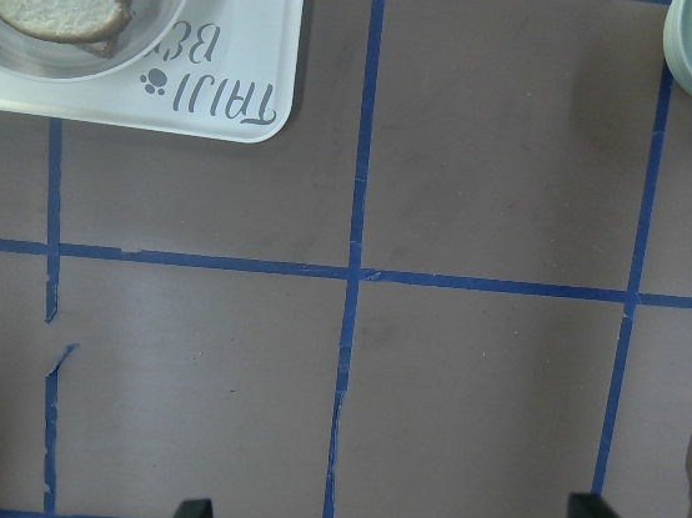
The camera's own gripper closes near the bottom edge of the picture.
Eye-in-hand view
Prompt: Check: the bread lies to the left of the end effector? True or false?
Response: True.

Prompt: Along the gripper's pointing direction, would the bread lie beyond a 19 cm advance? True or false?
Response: True.

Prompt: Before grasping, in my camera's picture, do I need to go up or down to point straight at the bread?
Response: Up.

